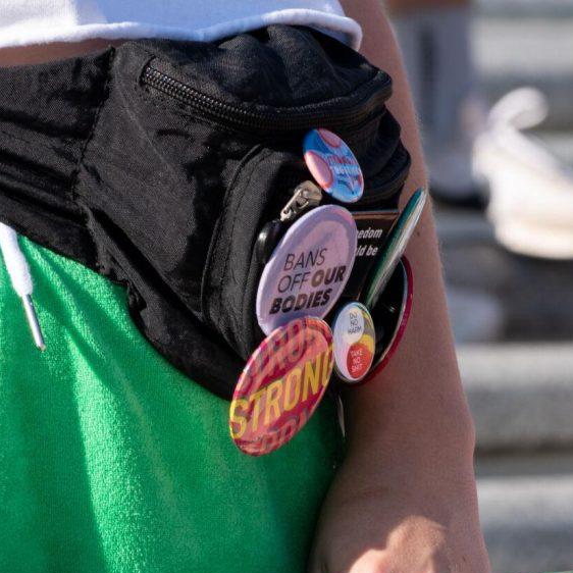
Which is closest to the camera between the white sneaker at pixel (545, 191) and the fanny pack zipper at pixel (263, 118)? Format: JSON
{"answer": "fanny pack zipper"}
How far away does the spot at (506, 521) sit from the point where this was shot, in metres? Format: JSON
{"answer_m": 2.136}
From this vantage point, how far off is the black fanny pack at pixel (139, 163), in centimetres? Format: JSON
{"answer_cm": 94.1}
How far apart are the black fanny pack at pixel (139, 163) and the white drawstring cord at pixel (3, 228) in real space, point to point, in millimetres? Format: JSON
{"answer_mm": 64}
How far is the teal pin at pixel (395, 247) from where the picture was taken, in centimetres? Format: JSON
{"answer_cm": 100.9}
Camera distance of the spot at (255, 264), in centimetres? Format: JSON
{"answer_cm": 93.5}
